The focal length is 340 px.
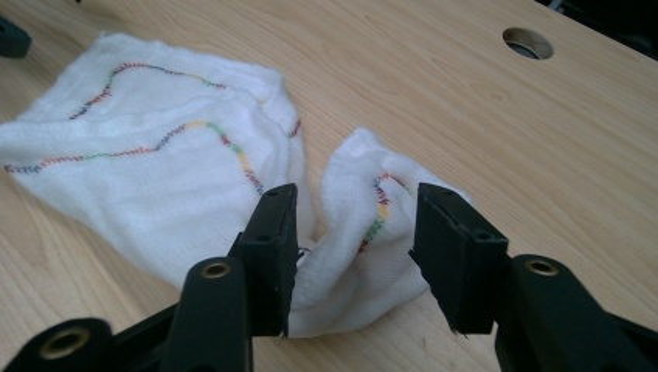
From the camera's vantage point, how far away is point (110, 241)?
0.157m

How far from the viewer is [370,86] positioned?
258 mm

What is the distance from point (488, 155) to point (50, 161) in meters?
0.260

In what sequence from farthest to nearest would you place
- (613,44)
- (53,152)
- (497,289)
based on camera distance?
(613,44) > (53,152) > (497,289)

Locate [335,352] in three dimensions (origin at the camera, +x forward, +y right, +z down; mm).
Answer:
(155, 3, 77)

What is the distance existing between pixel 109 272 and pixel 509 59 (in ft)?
1.115

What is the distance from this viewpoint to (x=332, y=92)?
0.249 metres

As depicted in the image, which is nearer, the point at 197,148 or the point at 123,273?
the point at 123,273

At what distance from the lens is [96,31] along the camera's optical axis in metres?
0.253

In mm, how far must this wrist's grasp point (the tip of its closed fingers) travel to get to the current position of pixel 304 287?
33

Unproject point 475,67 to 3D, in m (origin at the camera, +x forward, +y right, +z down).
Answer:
(0.288, 0.126, -0.102)

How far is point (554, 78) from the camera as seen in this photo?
0.966 ft

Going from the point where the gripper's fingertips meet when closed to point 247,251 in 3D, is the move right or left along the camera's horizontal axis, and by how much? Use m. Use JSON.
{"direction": "left", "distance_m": 0.026}

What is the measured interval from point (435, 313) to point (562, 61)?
28.1cm

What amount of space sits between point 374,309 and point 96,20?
0.958 feet

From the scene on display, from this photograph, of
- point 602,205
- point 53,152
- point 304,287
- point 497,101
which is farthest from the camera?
point 497,101

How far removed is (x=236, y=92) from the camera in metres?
0.219

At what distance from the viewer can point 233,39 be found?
0.267 metres

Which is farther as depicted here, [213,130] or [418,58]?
[418,58]

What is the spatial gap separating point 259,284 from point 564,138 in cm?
27.2

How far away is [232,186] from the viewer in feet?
0.562

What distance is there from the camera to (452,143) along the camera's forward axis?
0.236m

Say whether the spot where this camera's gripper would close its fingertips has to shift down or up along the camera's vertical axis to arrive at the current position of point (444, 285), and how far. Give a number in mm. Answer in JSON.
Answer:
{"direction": "down", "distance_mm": 17}

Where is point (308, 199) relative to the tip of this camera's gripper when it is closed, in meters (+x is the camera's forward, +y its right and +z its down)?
(0.077, -0.020, 0.001)

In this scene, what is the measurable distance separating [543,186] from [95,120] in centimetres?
28.4

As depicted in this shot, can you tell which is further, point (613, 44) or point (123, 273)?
point (613, 44)

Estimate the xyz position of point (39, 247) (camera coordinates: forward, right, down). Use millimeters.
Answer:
(164, -141, 30)
